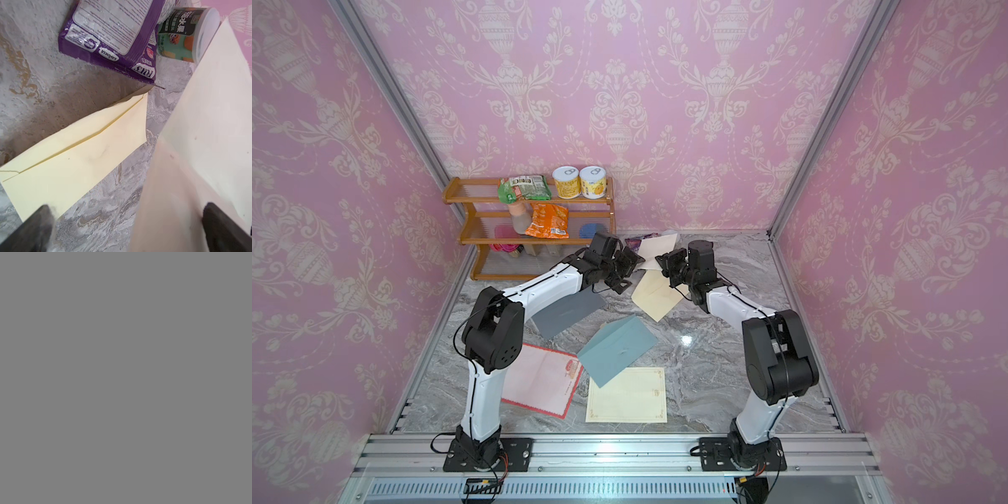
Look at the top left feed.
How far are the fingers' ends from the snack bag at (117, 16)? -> 14.8 cm
